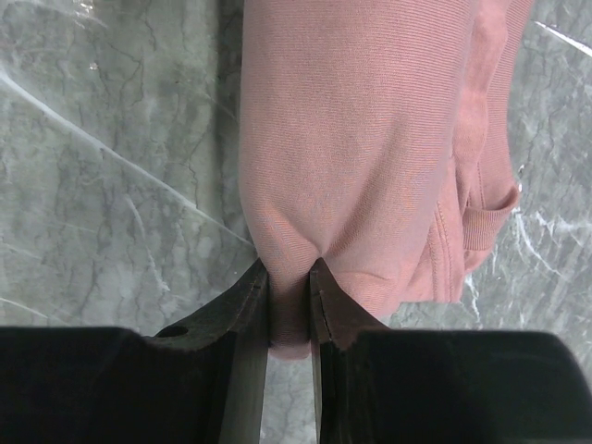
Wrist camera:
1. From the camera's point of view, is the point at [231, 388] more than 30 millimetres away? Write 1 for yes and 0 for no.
1
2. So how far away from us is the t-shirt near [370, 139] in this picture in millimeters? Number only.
122
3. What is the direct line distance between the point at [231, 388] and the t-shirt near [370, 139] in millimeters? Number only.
89
